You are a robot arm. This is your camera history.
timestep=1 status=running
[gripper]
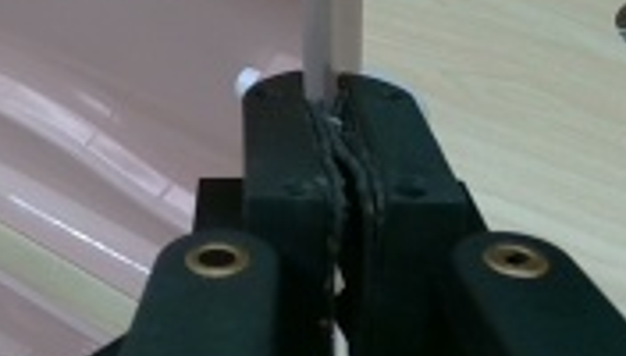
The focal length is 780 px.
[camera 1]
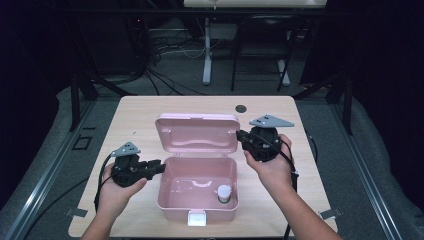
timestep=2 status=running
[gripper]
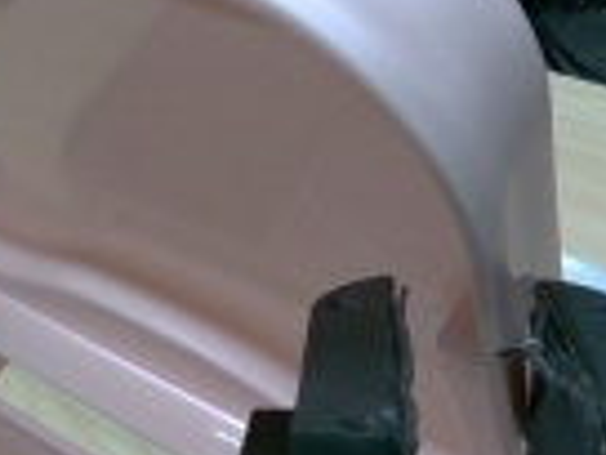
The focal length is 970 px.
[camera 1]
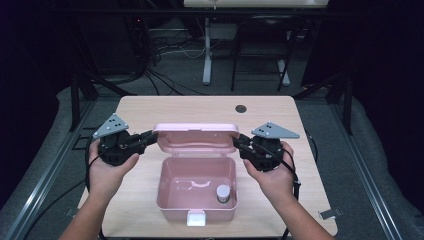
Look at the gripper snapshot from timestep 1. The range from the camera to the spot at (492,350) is 66 millimetres.
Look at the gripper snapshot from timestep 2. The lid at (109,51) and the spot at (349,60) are 106 millimetres apart.
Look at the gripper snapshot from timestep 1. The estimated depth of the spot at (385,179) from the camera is 82 millimetres.
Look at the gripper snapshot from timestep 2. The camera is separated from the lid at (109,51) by 182 millimetres.
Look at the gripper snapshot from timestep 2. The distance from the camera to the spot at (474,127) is 91 millimetres.
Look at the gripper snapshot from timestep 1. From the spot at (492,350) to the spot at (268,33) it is 103 millimetres.
